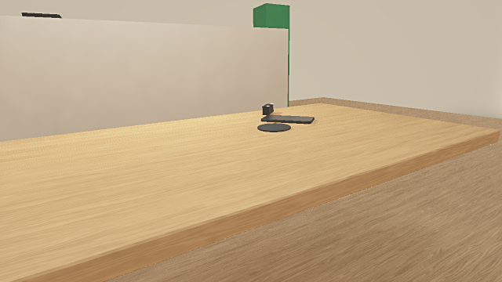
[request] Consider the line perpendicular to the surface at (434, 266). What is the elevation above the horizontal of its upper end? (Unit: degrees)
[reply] 90°
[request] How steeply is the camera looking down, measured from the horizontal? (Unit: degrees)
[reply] 16°
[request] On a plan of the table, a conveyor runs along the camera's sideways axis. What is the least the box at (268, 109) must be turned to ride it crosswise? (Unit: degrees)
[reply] 19°
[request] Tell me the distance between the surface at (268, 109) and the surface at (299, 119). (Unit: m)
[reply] 0.145 m
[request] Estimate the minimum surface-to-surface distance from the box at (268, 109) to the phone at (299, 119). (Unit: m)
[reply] 0.036 m
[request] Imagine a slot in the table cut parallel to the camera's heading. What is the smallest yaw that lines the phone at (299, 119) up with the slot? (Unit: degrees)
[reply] 68°
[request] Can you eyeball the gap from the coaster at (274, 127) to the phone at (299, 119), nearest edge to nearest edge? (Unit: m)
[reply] 0.024 m
